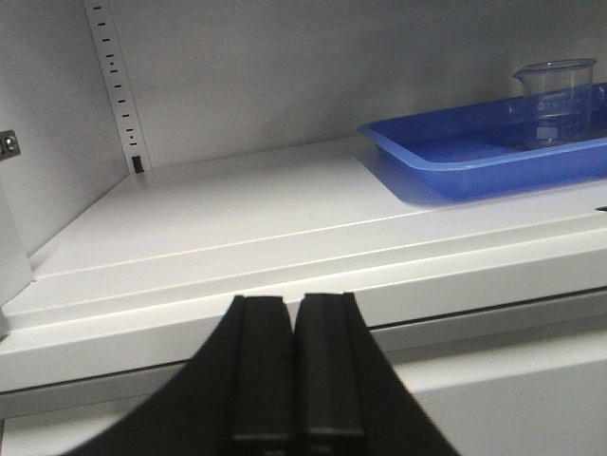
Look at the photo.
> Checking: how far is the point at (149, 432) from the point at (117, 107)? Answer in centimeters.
About 63.4 centimeters.
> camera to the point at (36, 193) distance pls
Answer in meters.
About 0.399 meters.
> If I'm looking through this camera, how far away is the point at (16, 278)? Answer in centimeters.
About 30.5 centimeters.
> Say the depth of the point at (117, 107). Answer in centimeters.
About 63.9 centimeters.
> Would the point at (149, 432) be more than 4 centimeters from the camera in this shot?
Yes.
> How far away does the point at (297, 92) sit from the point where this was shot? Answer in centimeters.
About 65.6 centimeters.
